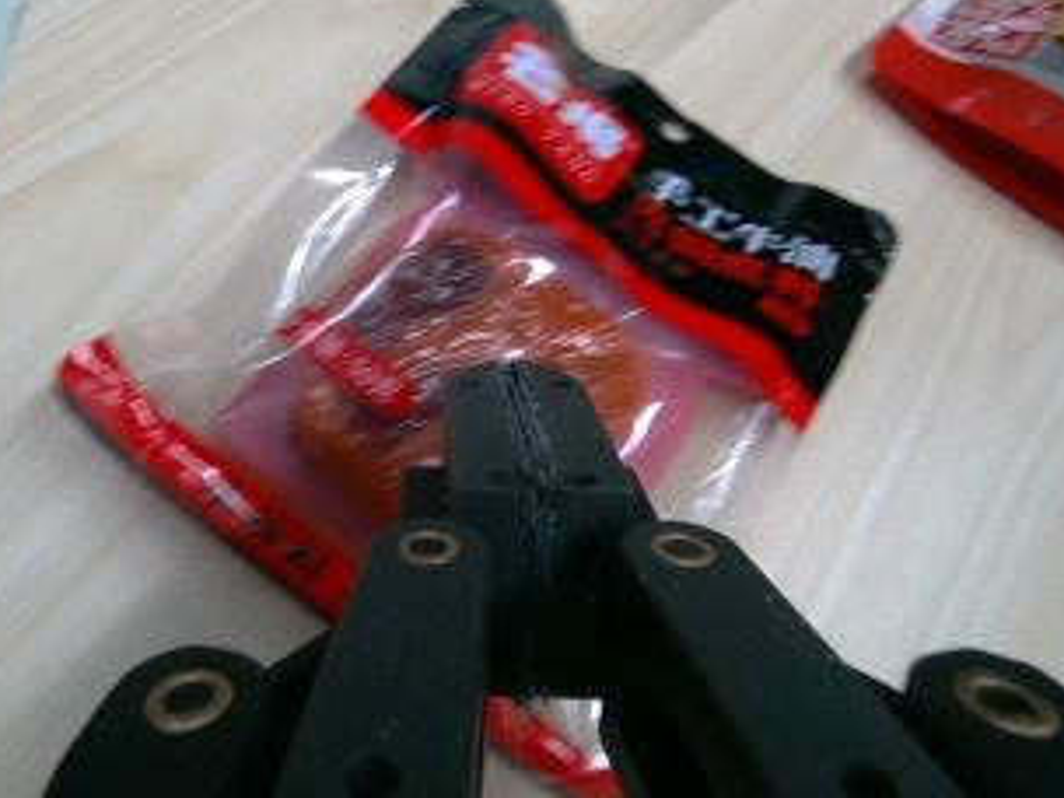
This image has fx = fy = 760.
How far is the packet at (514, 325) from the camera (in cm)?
16.1
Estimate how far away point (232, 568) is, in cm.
13.8
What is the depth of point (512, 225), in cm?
16.0
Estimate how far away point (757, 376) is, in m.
0.156
